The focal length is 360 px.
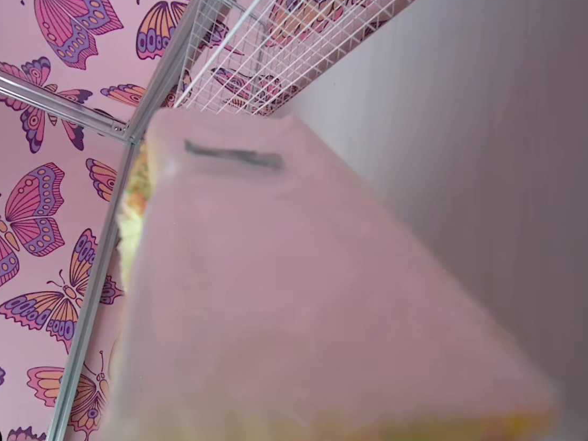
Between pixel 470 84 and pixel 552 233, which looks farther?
pixel 470 84

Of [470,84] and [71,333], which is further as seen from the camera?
[71,333]

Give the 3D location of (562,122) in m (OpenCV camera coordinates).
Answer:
(0.083, -0.028, 0.120)

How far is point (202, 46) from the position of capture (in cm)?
55.7

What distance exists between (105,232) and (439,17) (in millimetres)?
780

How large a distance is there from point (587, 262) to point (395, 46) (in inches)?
5.36

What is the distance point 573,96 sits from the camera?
0.394ft

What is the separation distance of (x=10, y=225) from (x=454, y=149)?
0.844 meters

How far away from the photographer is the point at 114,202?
31.12 inches

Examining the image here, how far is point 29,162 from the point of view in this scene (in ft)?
2.384

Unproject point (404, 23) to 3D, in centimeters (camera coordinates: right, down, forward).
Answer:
(5.6, -9.4, 19.7)

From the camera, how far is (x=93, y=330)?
29.46 inches

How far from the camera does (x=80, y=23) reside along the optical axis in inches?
21.75

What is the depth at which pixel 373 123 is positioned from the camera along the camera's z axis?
0.195 metres

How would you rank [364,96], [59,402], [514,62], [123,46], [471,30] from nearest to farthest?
1. [514,62]
2. [471,30]
3. [364,96]
4. [123,46]
5. [59,402]

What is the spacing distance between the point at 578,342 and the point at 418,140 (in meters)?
0.094

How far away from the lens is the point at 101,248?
0.763 m

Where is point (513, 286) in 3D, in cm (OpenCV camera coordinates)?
(6.8, 2.0, 11.7)

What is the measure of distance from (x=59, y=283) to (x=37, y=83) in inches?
15.36

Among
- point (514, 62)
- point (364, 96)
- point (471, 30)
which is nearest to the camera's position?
point (514, 62)

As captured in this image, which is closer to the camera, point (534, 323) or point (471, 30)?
point (534, 323)

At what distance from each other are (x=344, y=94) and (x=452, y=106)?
0.082m

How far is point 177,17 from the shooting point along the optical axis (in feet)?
1.687
